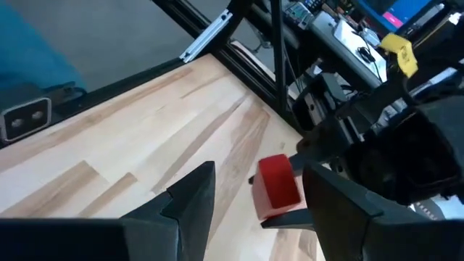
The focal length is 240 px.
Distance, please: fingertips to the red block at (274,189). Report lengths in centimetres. 1.1
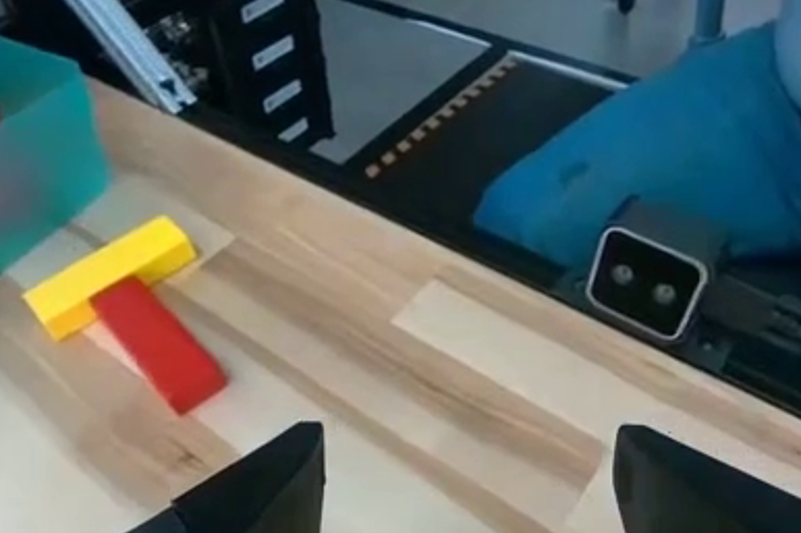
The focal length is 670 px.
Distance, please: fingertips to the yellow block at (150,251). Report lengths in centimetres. 25.9
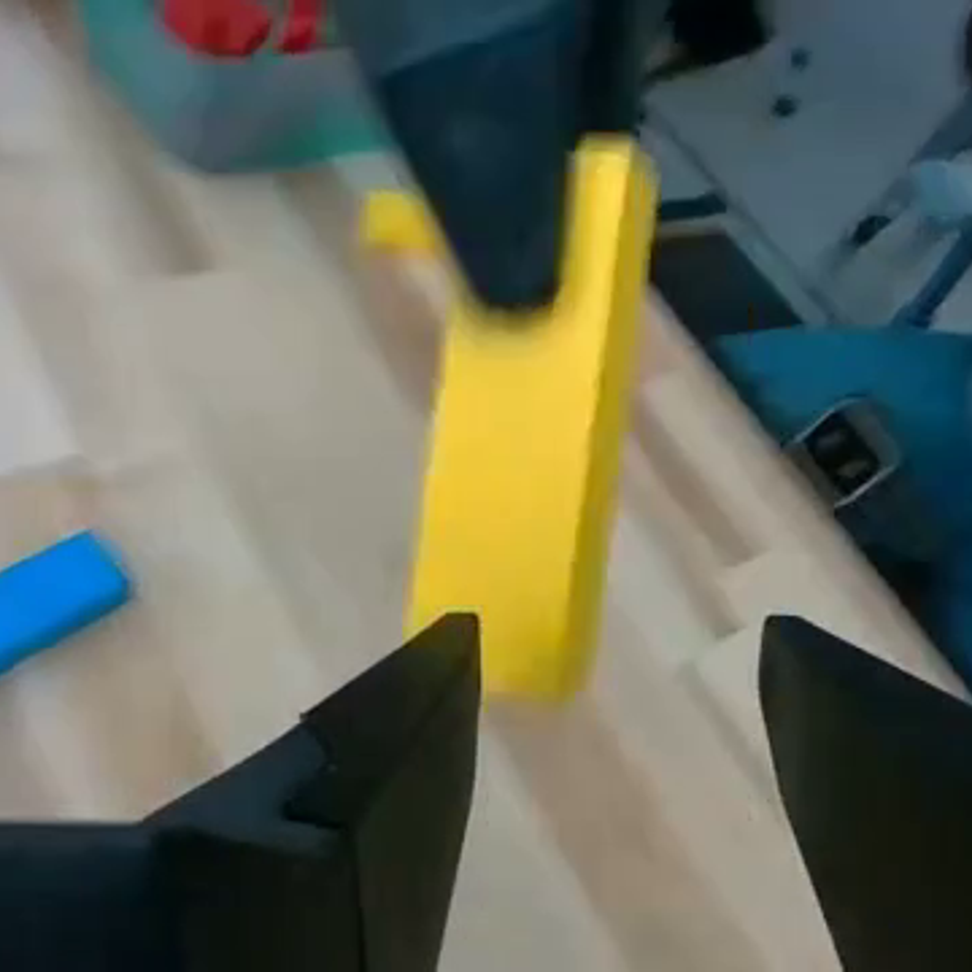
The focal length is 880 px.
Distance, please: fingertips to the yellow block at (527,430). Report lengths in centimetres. 3.7
